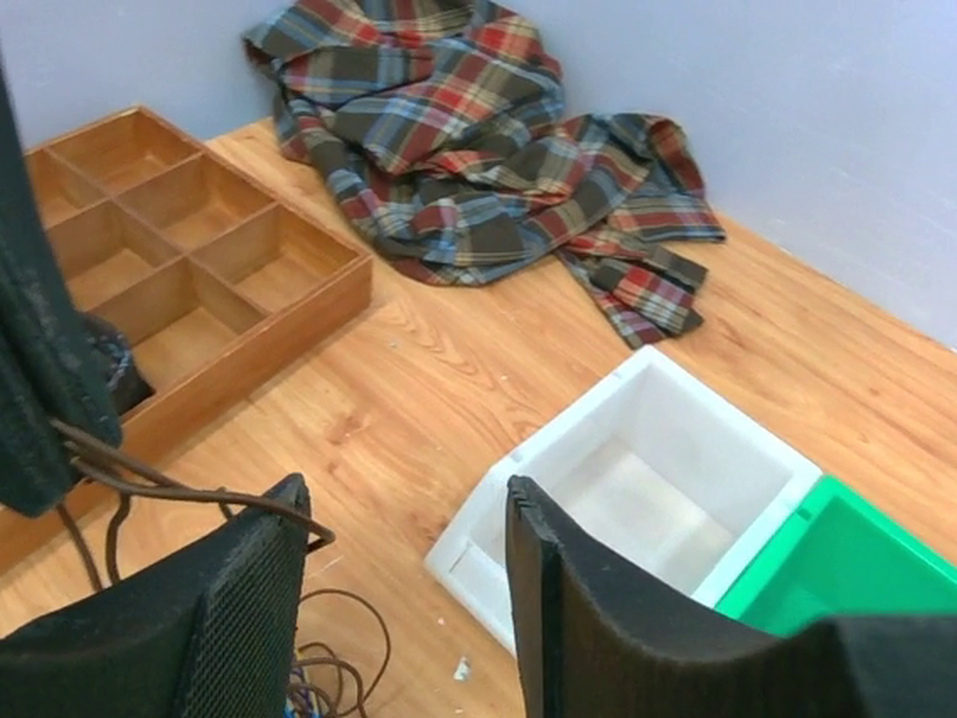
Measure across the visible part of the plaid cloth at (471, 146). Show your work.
True size ~ 41.0 cm
Edges: (278, 87), (716, 221)
Size in the image = sqrt((716 - 278)**2 + (221 - 87)**2) = 458 px
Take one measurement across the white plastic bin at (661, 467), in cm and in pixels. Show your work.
True size ~ 11.8 cm
Edges: (526, 442), (715, 602)
Size in the image = sqrt((715 - 526)**2 + (602 - 442)**2) = 248 px
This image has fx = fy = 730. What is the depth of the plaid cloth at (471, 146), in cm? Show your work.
Distance from the camera = focal length * true size / size in the image = 730 * 41.0 / 458 = 65.3 cm
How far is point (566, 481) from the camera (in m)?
0.46
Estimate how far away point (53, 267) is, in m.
0.10
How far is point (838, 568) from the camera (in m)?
0.40
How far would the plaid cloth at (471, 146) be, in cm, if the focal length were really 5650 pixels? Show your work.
Distance from the camera = focal length * true size / size in the image = 5650 * 41.0 / 458 = 505.8 cm
